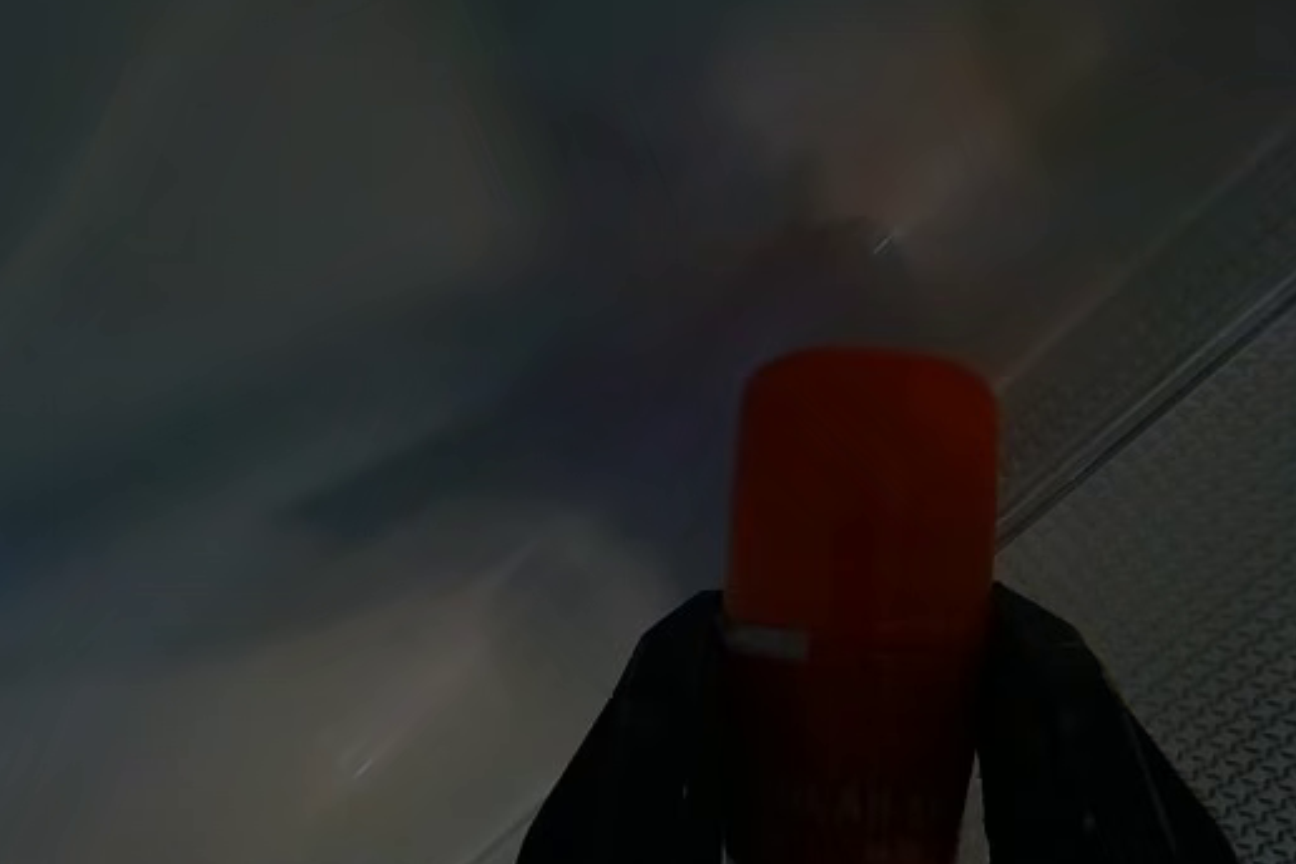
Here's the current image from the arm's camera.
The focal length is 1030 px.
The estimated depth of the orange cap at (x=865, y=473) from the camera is 3.5 inches.
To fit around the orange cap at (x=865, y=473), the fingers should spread 0.9 inches.
